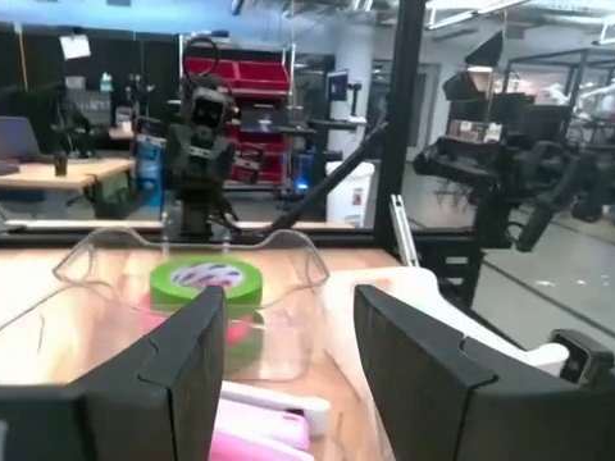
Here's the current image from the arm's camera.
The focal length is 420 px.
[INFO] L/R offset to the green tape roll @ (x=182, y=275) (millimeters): 94 left
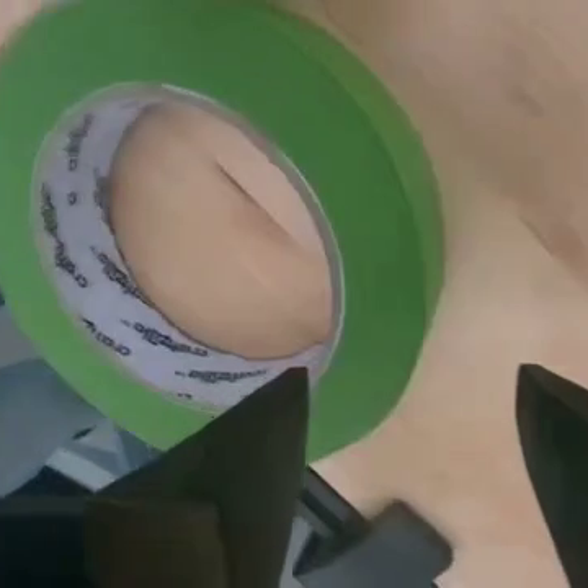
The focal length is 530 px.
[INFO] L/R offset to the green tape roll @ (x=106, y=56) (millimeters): 65 left
